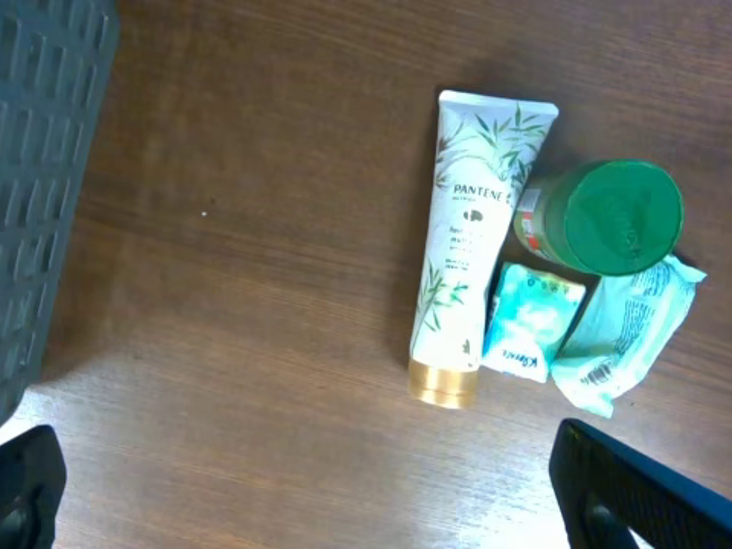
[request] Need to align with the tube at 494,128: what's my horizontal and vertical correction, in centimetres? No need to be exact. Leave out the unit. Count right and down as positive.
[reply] 12, -2
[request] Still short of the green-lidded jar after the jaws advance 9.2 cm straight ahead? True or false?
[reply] true
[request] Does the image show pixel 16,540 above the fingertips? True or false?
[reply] false
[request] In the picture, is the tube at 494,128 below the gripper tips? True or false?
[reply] false
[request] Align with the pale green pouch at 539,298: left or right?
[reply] right
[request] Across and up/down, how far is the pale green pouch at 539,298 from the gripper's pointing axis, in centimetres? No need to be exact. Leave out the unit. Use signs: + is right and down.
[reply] 15, 9
